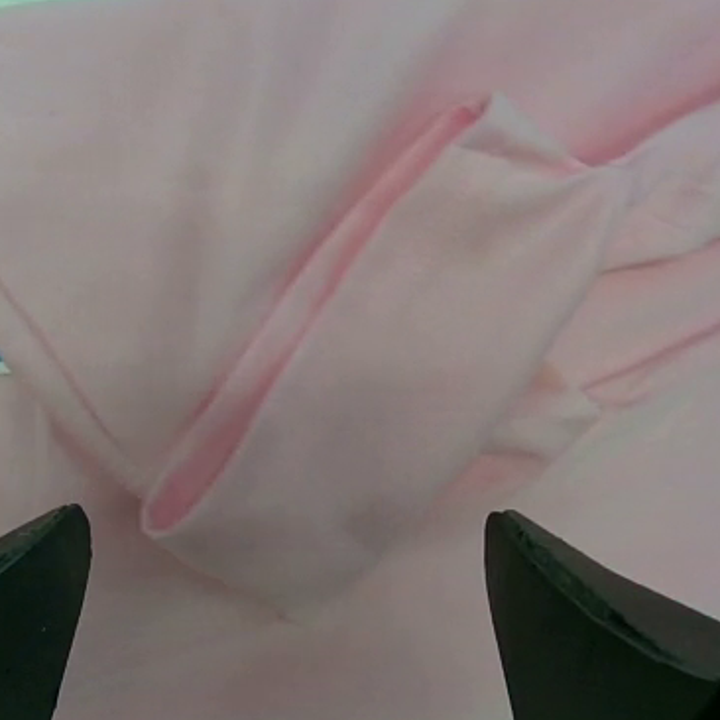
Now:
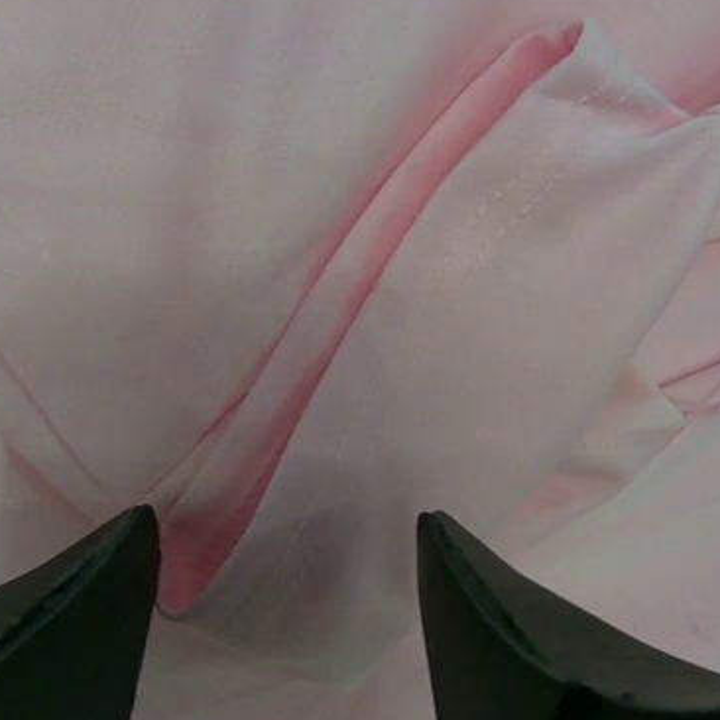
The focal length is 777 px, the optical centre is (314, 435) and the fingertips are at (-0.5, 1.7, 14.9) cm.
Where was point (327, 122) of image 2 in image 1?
[299, 172]
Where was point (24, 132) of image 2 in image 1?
[71, 179]
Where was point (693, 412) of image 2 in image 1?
[607, 406]
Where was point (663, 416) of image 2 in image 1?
[581, 408]
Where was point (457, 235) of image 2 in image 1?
[398, 254]
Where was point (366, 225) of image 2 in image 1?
[330, 249]
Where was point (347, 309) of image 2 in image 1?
[310, 309]
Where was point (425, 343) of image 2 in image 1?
[376, 340]
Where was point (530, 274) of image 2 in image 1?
[458, 288]
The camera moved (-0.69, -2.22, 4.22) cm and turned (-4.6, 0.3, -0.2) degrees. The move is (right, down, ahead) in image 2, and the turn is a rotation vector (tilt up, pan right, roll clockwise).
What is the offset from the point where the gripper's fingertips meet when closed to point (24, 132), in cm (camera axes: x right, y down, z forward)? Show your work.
Match in image 1: (71, 179)
Lens distortion: small
Corrected for the turn = (71, 179) rotated by (4.6, -0.3, 0.2) degrees = (60, 106)
Parallax in x = 60 − 24 = 36 px
Pixels from centre = 60 − 314 = -254 px
Depth = (focal length × move right − pixels from centre × move ahead) / parallax = (777 × (-0.69) − (-254) × 4.22) / 36 = (-536.13 − (-1071.88)) / 36 = 535.75 / 36 = 14.9 cm
Right of the camera = (x − centre x) × depth / focal length = (24 − 314) × 14.9 / 777 = -5.6 cm
Down from the camera = (y − centre y) × depth / focal length = (132 − 435) × 14.9 / 777 = -5.8 cm
Offset = (right, down, depth) − fingertips = (-5.6, -5.8, 14.9) − (-0.5, 1.7, 14.9) = (-5.1, -7.5, 0.0) cm
Between the fingers? no
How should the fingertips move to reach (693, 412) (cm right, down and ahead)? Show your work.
Match in image 1: (607, 406)
Lens distortion: small
Corrected for the turn = (607, 406) rotated by (4.6, -0.3, 0.2) degrees = (604, 344)
Parallax in x = 604 − 693 = -89 px
Pixels from centre = 604 − 314 = 290 px
Depth = (focal length × move right − pixels from centre × move ahead) / parallax = (777 × (-0.69) − 290 × 4.22) / (-89) = (-536.13 − 1223.8) / (-89) = -1759.93 / (-89) = 19.8 cm
Right of the camera = (x − centre x) × depth / focal length = (693 − 314) × 19.8 / 777 = 9.7 cm
Down from the camera = (y − centre y) × depth / focal length = (412 − 435) × 19.8 / 777 = -0.6 cm
Offset = (right, down, depth) − fingertips = (9.7, -0.6, 19.8) − (-0.5, 1.7, 14.9) = (10.2, -2.3, 4.9) cm
Between the fingers? no
